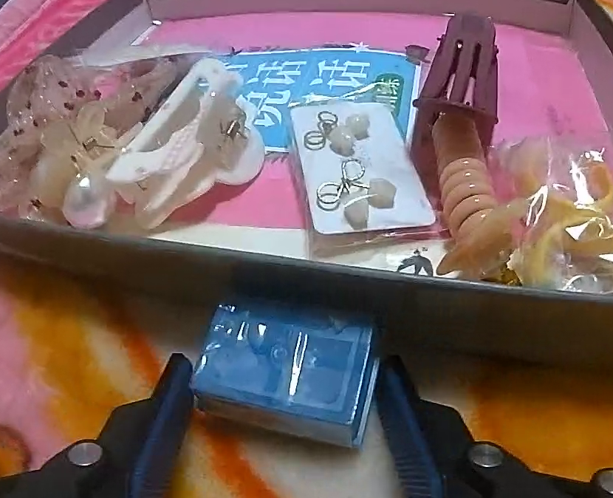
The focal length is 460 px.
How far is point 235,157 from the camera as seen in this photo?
6.49 inches

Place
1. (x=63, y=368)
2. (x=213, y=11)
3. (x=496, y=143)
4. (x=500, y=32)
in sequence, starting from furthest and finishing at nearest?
(x=213, y=11) > (x=500, y=32) > (x=496, y=143) > (x=63, y=368)

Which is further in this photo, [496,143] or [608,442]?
[496,143]

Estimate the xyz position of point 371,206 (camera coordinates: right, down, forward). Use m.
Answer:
(0.021, -0.013, 0.143)

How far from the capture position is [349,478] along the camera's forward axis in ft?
0.337

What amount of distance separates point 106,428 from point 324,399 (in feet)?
0.159

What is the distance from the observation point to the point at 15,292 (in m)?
0.153

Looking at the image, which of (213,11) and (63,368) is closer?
(63,368)

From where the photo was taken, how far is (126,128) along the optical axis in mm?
162

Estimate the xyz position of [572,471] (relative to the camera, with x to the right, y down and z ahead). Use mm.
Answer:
(71, 58, 94)

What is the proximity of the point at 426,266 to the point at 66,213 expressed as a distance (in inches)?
4.95

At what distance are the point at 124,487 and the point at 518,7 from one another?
29.6cm

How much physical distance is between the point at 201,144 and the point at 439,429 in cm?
11.6

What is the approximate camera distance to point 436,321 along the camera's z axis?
0.345ft

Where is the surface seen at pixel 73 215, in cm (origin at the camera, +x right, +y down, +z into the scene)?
(-8.3, -1.2, 14.7)

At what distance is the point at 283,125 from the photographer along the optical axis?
7.47 inches

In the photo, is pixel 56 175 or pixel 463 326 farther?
pixel 56 175

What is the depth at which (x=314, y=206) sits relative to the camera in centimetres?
14.4

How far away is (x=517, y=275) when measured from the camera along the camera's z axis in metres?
0.124

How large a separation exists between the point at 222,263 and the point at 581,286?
10.1 centimetres

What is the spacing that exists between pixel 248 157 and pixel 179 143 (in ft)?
0.099

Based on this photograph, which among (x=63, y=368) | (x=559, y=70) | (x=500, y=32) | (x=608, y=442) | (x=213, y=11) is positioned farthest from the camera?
(x=213, y=11)

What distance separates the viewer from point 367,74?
0.668 feet
